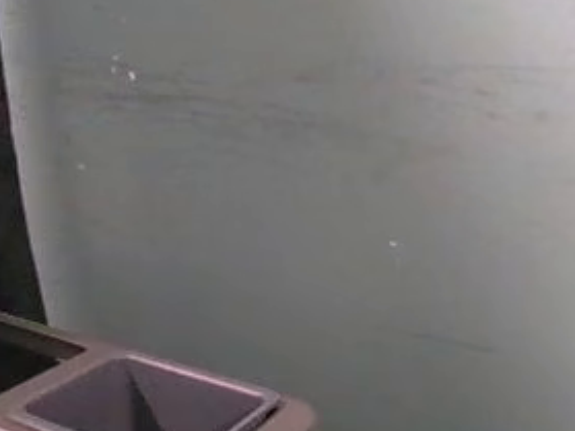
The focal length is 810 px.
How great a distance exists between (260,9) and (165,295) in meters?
0.360

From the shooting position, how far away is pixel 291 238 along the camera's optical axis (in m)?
0.856

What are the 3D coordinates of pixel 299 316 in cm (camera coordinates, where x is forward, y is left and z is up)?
(87.6, -1.4, -10.9)

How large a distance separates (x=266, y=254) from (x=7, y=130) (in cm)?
32.3

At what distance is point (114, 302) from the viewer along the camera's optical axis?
101.8 cm

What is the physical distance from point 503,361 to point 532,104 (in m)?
0.246

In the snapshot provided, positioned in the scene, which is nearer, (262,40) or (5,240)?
(262,40)

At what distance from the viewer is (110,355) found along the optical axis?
0.887 feet

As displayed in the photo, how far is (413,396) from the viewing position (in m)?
0.826

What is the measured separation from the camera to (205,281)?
933 mm

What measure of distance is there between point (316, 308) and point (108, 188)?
301 millimetres

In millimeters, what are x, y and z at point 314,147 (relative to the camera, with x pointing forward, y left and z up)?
(817, -27, 68)

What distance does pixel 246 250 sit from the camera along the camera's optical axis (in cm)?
89.2

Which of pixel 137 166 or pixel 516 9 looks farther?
pixel 137 166

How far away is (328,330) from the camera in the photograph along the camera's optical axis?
0.861 m

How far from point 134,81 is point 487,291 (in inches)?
17.77

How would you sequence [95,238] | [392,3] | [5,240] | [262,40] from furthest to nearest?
[95,238]
[5,240]
[262,40]
[392,3]

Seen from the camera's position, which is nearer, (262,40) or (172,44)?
(262,40)

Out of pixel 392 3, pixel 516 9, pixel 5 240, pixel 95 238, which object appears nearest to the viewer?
pixel 516 9

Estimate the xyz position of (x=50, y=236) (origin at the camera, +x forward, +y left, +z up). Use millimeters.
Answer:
(1052, 303, -27)

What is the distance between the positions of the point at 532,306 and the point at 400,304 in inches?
5.24

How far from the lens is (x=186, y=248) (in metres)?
0.936

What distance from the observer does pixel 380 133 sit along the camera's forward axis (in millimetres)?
774
